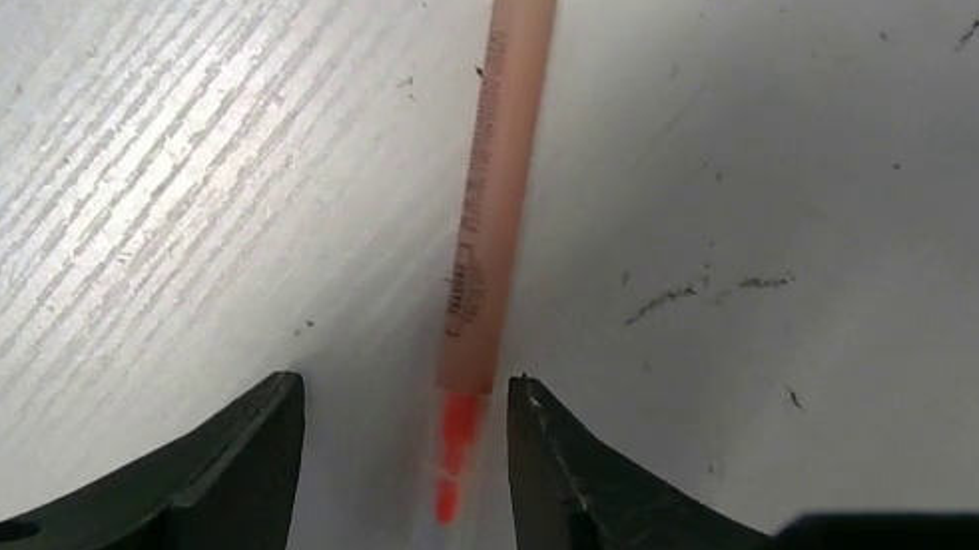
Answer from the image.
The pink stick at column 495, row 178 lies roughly 4.4 cm from the fingertips.
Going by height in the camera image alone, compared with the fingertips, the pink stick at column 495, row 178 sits higher.
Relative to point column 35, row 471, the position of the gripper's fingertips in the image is higher.
